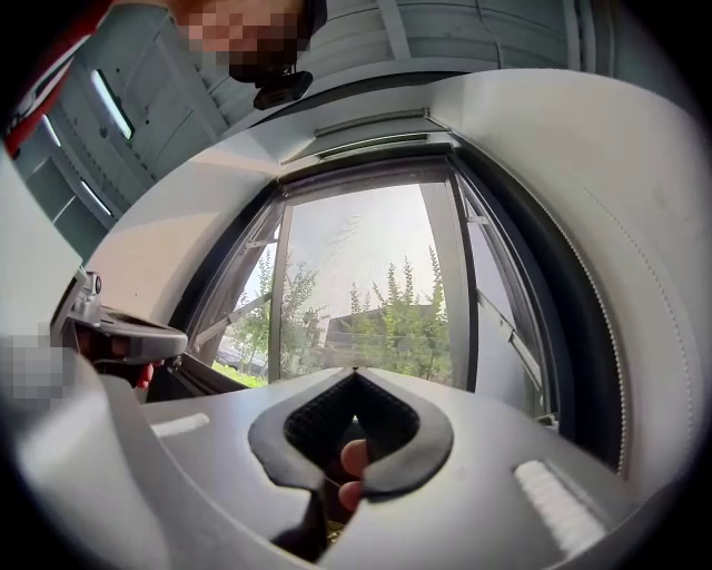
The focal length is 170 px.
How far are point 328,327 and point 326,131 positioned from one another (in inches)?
48.76

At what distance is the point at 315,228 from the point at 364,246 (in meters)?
0.220

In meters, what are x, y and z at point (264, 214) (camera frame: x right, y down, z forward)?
(-0.333, -0.258, 0.548)

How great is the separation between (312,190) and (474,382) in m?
0.877

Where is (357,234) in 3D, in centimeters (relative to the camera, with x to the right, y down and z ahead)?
(0.9, -18.3, 59.5)

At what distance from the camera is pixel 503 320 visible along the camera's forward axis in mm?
269

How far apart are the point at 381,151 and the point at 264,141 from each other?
0.496m

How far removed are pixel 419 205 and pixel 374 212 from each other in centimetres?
16.7

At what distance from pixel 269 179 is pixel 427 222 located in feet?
2.172

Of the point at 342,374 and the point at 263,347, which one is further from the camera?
the point at 263,347

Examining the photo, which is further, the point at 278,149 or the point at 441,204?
the point at 278,149

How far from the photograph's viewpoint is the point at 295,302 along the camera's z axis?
616 millimetres

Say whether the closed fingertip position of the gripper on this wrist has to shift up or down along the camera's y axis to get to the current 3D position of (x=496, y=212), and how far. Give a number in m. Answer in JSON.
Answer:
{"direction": "up", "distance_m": 0.193}

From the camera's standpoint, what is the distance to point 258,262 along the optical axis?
56.9cm

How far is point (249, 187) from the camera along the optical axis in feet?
1.680

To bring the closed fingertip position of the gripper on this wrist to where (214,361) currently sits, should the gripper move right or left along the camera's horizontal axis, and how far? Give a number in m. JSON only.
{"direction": "left", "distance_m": 0.402}

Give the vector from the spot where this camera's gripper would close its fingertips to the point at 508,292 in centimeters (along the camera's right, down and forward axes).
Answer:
(32.7, -3.7, 17.2)

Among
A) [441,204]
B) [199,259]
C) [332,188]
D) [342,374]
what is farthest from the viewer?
[332,188]

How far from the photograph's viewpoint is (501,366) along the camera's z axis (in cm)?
33.9

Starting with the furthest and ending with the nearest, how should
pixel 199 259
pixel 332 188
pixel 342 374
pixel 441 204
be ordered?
pixel 332 188 → pixel 441 204 → pixel 199 259 → pixel 342 374

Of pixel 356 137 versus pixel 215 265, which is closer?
pixel 215 265

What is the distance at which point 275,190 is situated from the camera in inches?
23.93

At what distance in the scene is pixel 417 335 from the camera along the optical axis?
490 mm

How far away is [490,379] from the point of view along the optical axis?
0.356 meters

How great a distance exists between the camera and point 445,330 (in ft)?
1.532

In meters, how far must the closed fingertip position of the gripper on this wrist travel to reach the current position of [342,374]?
0.010

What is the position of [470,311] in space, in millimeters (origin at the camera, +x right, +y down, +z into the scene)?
(315, 72, 407)
